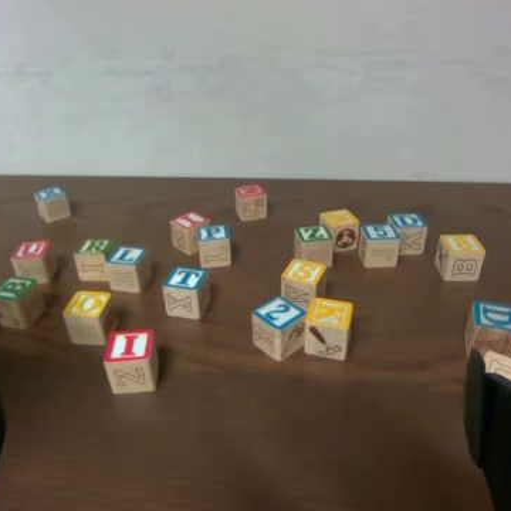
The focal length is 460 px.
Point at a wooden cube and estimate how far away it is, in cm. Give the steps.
Location: (129, 361)
Edge pixels: (130, 330), (133, 393)
Size in the image = sqrt((133 - 130)**2 + (393 - 330)**2) = 63 px
True size ~ 4.1 cm
Depth = focal length * true size / size in the image = 460 * 4.1 / 63 = 29.9 cm
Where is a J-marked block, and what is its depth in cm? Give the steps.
Location: (278, 318)
Edge pixels: (278, 297), (278, 359)
Size in the image = 359 - 297 = 62 px
True size ~ 4.5 cm
Depth = focal length * true size / size in the image = 460 * 4.5 / 62 = 33.4 cm
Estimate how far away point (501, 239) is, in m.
0.454
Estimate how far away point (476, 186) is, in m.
0.560
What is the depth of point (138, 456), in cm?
27.0
